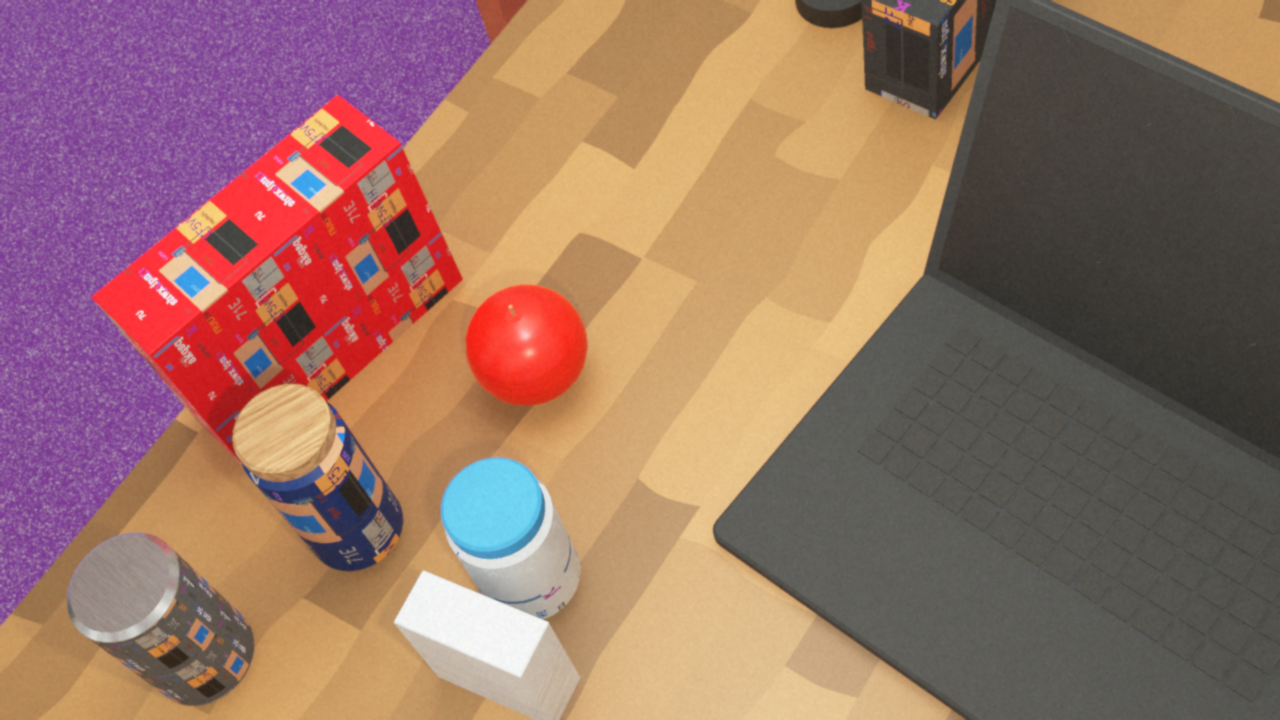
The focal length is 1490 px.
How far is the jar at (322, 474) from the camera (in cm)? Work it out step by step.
Physical size ~ 6.0 cm
Opposite edges: (275, 507), (362, 448)
Size in pixels = sqrt((362 - 275)**2 + (507 - 448)**2) = 105 px
Distance from the camera = focal length * physical size / size in pixels = 1490 * 6.0 / 105 = 85.1 cm
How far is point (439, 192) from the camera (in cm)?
110.3
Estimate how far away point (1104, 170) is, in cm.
85.5
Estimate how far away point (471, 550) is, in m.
0.828
